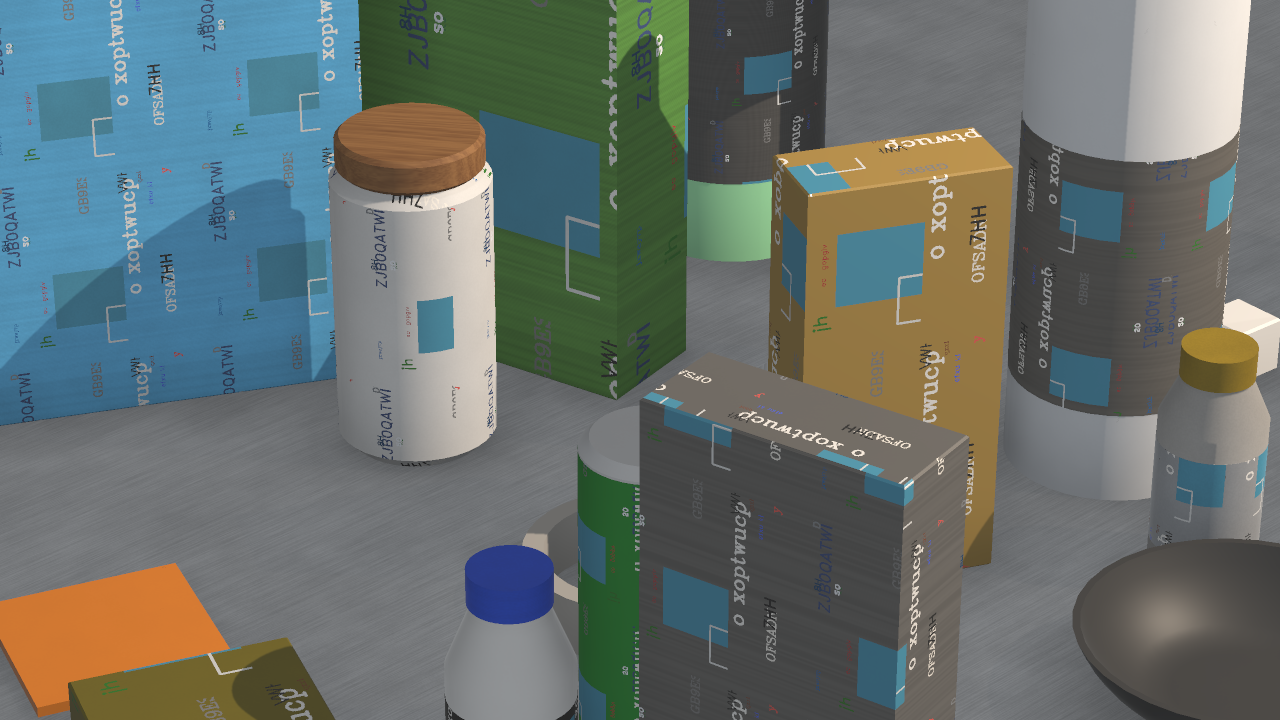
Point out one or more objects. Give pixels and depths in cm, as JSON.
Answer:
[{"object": "jar", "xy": [413, 283], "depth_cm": 148.6}]

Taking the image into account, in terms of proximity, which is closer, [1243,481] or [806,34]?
[1243,481]

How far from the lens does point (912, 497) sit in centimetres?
113.7

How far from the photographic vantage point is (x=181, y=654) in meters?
1.40

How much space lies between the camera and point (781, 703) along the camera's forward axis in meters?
1.20

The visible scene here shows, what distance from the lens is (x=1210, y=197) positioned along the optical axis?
145.7 centimetres

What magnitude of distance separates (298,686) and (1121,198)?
383mm

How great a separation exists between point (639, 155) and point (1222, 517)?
0.974 ft

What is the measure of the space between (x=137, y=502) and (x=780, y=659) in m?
0.41

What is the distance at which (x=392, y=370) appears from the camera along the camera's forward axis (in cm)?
150.6

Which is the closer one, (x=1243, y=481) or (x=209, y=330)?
(x=1243, y=481)

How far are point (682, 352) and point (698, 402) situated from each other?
0.44 m

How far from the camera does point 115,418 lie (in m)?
1.57

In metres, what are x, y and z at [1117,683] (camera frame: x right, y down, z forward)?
(0.175, 0.118, 1.329)

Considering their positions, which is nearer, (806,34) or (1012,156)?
(806,34)

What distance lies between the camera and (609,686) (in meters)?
1.31

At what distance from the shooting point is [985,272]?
55.09 inches

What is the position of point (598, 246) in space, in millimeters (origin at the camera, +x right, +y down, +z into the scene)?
(-18, -49, 1554)
